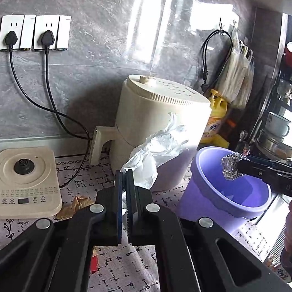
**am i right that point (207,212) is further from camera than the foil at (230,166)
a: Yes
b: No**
a: Yes

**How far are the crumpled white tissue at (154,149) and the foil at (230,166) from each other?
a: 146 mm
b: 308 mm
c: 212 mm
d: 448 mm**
a: 146 mm

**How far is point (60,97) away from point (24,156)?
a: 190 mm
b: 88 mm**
a: 190 mm

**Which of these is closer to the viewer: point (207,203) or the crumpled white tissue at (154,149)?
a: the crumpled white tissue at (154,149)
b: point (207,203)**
a: the crumpled white tissue at (154,149)

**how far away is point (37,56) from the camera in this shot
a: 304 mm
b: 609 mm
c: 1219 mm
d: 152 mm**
a: 304 mm

